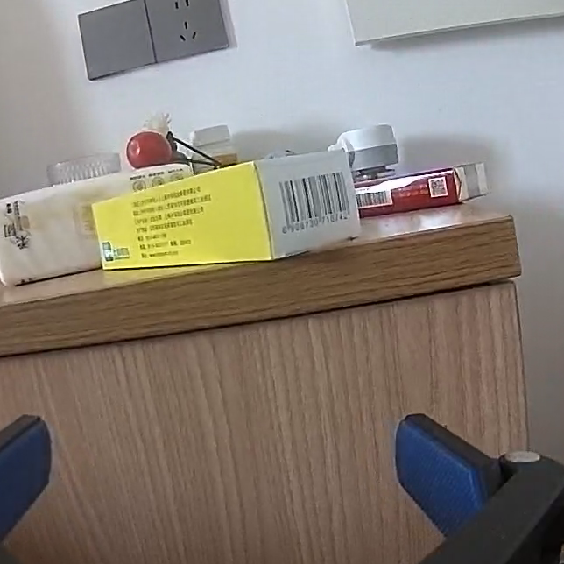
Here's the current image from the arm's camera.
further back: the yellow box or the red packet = The red packet.
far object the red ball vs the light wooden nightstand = The red ball.
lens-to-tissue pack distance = 39.7 cm.
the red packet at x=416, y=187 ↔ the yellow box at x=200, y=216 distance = 15.9 cm.
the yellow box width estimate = 4.0 cm.
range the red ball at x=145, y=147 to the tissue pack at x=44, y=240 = 10.6 cm.
